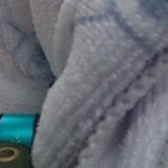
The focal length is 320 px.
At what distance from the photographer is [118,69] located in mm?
63

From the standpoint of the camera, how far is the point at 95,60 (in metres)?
0.063

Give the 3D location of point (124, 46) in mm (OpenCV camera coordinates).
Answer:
(8, -7, 62)

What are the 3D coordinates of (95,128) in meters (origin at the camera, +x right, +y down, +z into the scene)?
(0.003, 0.009, 0.067)

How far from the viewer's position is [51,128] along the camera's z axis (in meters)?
0.070

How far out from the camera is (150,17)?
60mm

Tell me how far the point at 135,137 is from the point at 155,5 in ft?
0.085

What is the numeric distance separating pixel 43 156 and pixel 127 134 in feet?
0.064

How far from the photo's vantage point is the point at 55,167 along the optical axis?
0.231 feet

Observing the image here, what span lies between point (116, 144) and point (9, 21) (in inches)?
2.22

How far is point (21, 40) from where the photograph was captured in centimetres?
10.1

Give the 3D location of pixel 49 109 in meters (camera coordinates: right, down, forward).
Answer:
(-0.007, 0.005, 0.070)

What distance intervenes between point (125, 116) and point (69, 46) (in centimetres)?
2.0

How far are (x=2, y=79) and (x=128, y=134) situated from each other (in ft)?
0.179

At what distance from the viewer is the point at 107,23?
0.062 m

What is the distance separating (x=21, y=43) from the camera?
10.1cm

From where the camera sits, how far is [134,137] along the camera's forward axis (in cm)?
6.4
